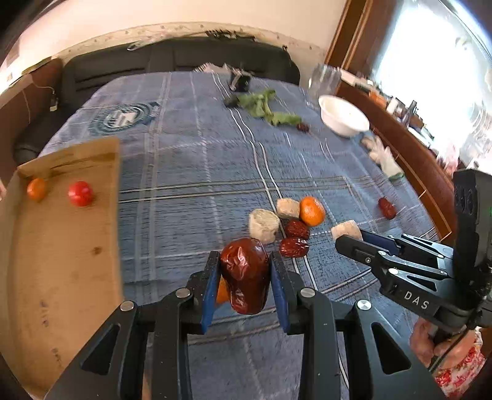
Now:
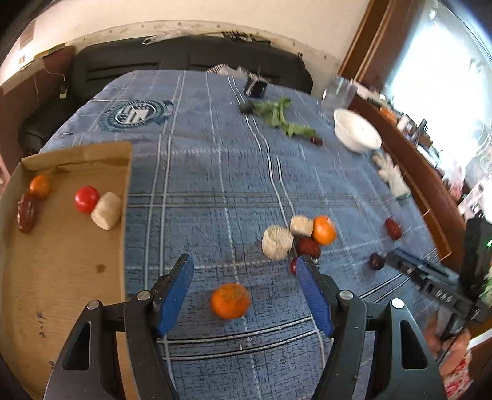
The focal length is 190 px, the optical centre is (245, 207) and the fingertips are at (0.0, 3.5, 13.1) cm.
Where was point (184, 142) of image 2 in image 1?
[170, 139]
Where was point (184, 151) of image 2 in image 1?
[170, 147]
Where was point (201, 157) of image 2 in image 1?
[187, 151]
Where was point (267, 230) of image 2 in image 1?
[252, 214]
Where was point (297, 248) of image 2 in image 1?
[285, 230]
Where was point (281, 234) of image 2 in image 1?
[267, 216]
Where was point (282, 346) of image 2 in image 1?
[276, 329]
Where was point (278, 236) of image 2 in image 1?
[263, 219]
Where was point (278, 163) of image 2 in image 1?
[263, 151]
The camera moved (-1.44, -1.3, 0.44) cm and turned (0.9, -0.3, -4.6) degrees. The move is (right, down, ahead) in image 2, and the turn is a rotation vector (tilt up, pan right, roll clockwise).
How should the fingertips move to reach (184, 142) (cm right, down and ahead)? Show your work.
Same point in image 1: (170, 139)
Lens distortion: too large to triangulate
Depth by eye ≈ 23.9 cm
Right of the camera ≈ -8.2 cm
Down from the camera ≈ -8.8 cm
Offset = (right, down, depth) - fingertips = (-8.2, -8.8, 23.9) - (0.0, 3.5, 13.1) = (-8.2, -12.3, 10.8) cm
If I closed now, would that point be between the fingertips? no
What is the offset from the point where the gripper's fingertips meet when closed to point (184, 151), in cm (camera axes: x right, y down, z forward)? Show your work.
Same point in image 1: (170, 147)
Lens distortion: small
Without the rotation = (170, 147) rotated by (-0.9, 0.3, 4.6) degrees = (176, 145)
Shift in x = 176 - 184 = -8 px, too small to triangulate
Depth by eye ≈ 24.0 cm
Right of the camera ≈ -8.3 cm
Down from the camera ≈ -7.6 cm
Offset = (right, down, depth) - fingertips = (-8.3, -7.6, 24.0) - (0.0, 3.5, 13.1) = (-8.3, -11.1, 10.9) cm
If I closed now, would that point be between the fingertips? no
